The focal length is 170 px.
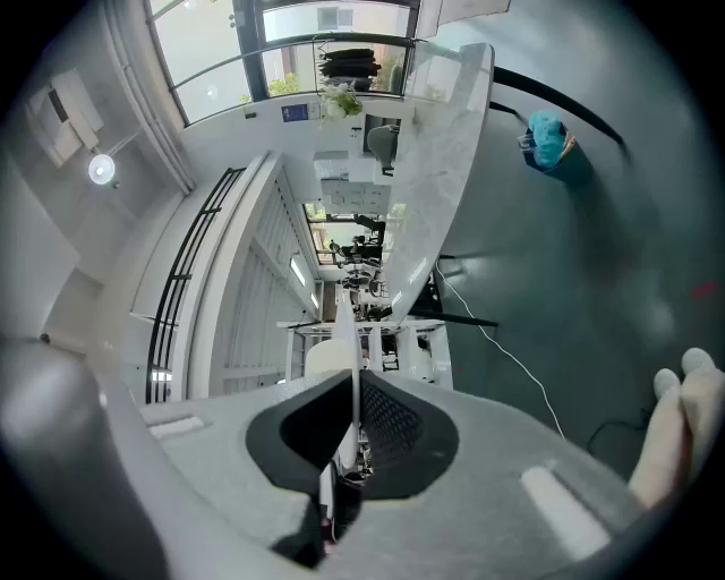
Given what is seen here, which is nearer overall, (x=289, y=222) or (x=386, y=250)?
(x=386, y=250)

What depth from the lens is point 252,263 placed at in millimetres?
2635

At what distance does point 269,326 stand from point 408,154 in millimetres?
3591

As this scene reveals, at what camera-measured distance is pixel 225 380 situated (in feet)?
5.909

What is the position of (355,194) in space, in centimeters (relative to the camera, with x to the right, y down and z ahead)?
(-9.2, -201.2, 343.2)

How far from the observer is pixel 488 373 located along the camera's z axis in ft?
3.286

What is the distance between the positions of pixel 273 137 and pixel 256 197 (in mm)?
1561

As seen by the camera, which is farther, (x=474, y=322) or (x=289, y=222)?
(x=289, y=222)

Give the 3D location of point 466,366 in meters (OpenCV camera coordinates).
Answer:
(0.942, 0.700, 1.289)

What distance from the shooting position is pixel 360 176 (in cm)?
297.1

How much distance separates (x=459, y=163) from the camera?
32.5 centimetres

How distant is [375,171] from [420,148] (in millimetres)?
2871

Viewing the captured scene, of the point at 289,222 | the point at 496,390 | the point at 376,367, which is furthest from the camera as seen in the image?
the point at 289,222

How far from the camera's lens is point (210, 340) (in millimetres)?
1386

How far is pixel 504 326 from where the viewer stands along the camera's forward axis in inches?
35.74

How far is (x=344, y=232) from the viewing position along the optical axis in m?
5.450

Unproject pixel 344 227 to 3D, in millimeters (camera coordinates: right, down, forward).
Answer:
(-459, -1909, 5244)

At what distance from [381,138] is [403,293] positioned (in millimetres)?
1735

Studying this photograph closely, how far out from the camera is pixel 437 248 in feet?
1.569

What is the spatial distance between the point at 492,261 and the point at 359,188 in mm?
3096

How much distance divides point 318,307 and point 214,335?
14.058ft

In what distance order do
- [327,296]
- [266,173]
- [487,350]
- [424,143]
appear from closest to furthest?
[424,143] → [487,350] → [266,173] → [327,296]

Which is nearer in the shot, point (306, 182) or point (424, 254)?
point (424, 254)
